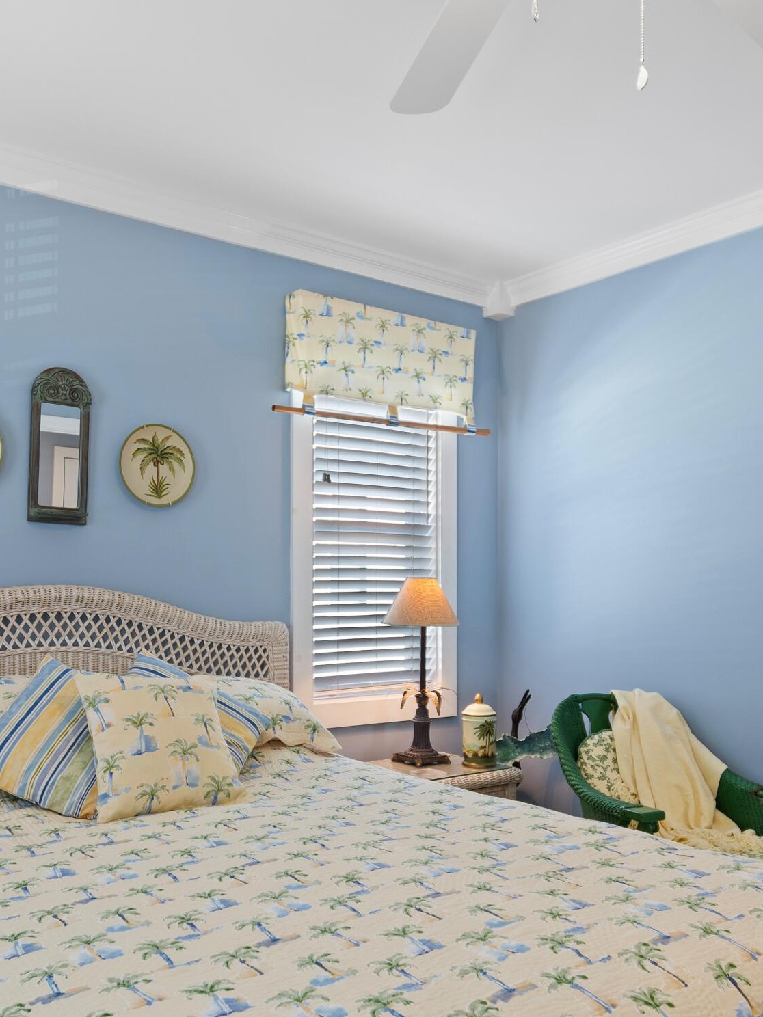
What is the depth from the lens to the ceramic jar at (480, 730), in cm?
293.0
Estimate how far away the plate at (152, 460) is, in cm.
276.3
